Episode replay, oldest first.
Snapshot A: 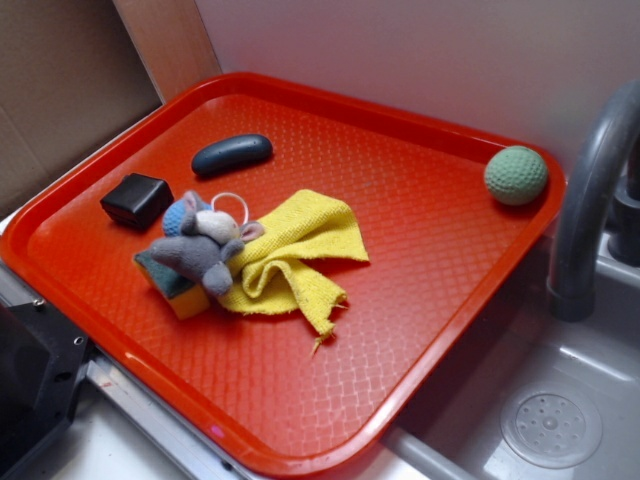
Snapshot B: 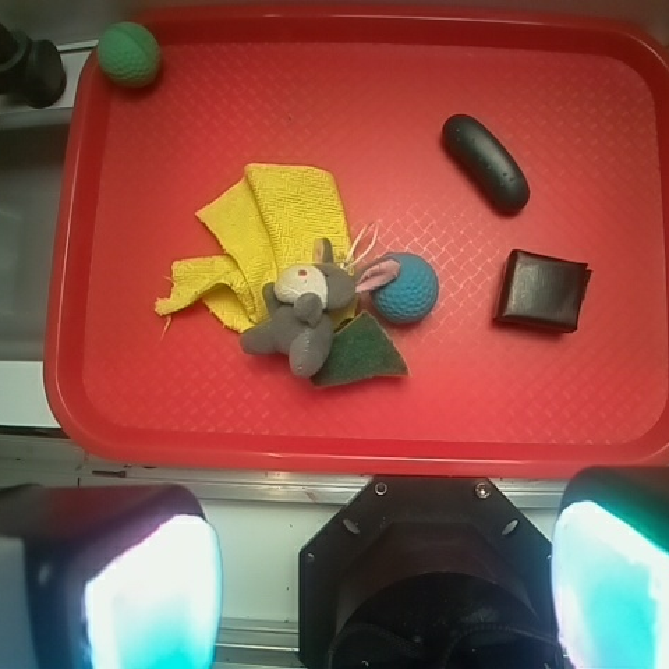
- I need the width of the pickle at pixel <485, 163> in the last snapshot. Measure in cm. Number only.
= 2.7
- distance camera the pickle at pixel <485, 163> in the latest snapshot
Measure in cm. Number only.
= 27.9
